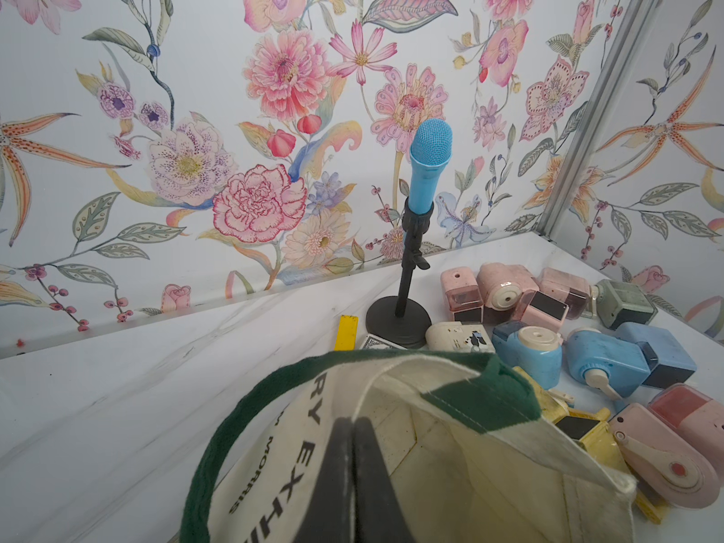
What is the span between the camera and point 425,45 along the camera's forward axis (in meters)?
0.481

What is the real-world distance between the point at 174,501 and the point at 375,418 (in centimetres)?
28.9

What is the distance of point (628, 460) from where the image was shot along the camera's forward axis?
0.331 metres

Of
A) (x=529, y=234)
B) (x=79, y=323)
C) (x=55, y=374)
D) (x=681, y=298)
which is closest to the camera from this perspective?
(x=55, y=374)

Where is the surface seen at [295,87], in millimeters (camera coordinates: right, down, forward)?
(-97, -250, 434)

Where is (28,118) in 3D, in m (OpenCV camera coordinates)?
(-0.387, -0.166, 0.339)

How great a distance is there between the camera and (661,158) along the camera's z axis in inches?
24.46

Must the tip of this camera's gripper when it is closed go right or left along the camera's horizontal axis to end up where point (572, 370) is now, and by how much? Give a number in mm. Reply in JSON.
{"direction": "right", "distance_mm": 308}

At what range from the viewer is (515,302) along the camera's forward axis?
49.9 cm

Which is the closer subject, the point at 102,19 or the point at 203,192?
the point at 102,19

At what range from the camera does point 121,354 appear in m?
0.441

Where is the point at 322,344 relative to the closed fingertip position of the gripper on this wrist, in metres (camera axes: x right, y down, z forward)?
(-0.061, 0.058, 0.383)

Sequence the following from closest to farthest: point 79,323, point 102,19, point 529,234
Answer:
1. point 102,19
2. point 79,323
3. point 529,234

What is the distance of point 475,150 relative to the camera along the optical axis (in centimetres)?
63.1

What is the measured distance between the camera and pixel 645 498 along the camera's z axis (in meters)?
0.335

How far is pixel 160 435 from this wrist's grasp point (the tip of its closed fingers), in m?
0.378

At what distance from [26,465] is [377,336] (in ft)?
1.420

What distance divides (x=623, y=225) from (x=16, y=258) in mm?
1115

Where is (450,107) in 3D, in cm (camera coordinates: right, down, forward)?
(16.1, -28.3, 55.7)

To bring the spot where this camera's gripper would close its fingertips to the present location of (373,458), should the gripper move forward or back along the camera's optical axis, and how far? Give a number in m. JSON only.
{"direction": "back", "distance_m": 0.018}

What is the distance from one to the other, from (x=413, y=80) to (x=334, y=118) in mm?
148

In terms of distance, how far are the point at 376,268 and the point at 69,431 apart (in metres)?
0.539

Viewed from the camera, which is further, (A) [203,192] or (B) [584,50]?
(B) [584,50]

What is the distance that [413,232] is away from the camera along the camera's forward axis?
16.32 inches

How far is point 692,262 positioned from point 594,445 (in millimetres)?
542

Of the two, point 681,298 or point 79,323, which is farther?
point 681,298

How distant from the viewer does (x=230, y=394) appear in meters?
0.405
